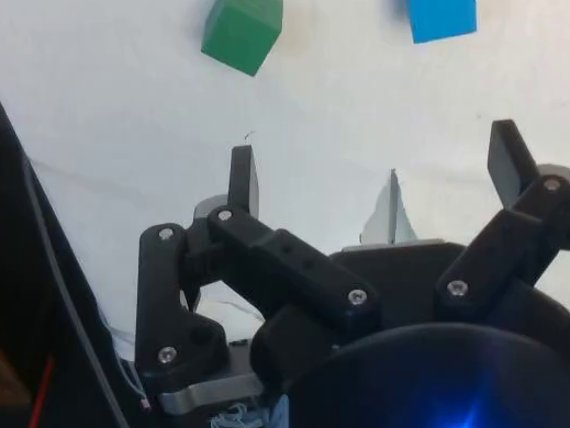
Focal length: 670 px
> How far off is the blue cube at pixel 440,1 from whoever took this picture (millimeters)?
Roughly 514 millimeters.
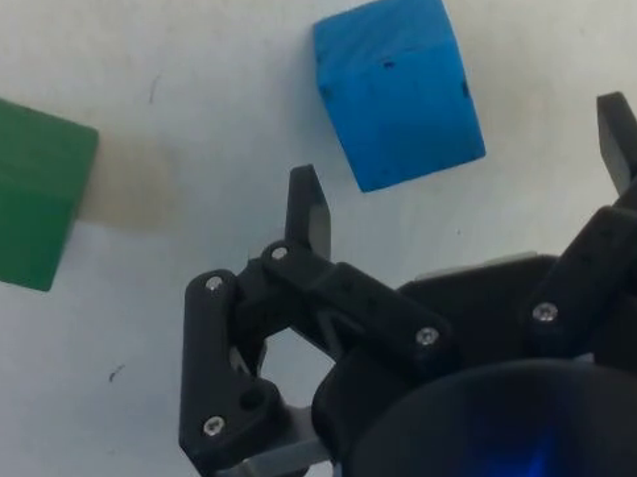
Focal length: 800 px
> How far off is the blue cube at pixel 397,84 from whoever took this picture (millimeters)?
Roughly 273 millimeters.
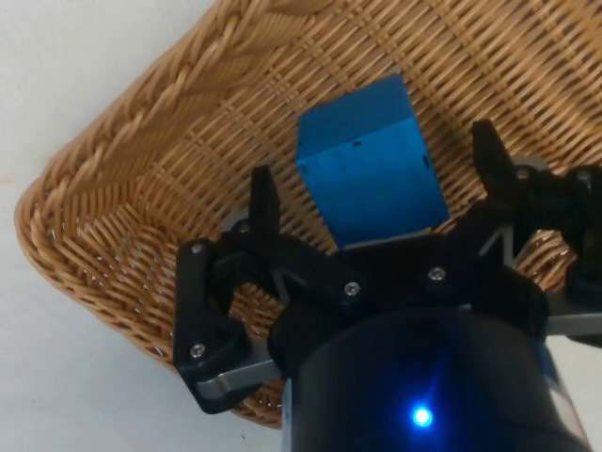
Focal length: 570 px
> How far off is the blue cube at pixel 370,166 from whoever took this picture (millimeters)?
Roughly 223 millimeters.
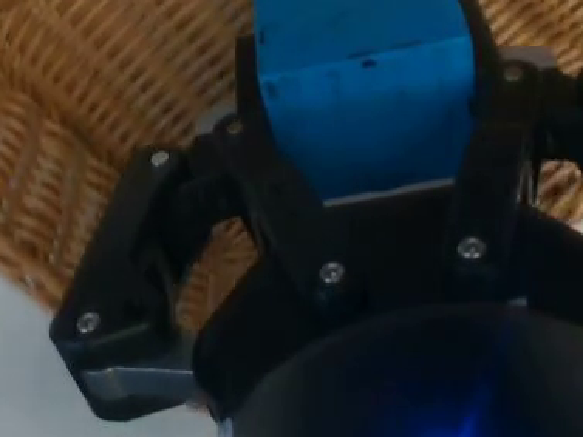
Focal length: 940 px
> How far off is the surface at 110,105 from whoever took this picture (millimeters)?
Roughly 327 millimeters.
